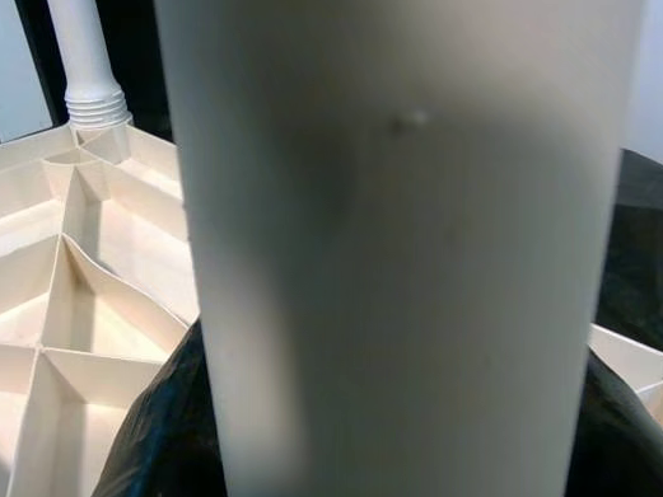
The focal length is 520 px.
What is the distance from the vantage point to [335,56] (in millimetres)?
43

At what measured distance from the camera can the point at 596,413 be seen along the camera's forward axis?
0.068 metres

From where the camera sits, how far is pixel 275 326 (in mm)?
54

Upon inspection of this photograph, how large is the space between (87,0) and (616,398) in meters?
0.421

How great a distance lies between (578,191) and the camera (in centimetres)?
5.1

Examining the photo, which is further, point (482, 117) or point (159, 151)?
point (159, 151)

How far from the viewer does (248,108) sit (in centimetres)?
4.7

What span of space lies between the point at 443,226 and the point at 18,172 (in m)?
0.415

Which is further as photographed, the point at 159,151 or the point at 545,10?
the point at 159,151

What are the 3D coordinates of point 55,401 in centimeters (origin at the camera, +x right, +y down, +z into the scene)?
(-12.7, 7.0, 23.2)

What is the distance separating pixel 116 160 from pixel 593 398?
424 mm

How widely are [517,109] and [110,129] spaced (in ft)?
1.381

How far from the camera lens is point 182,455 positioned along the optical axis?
0.060 m

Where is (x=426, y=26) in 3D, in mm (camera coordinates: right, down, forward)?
(8, -18, 42)

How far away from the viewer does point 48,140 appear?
388 millimetres

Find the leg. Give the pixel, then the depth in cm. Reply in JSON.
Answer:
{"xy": [404, 216], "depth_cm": 4.7}

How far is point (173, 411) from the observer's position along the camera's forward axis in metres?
0.063
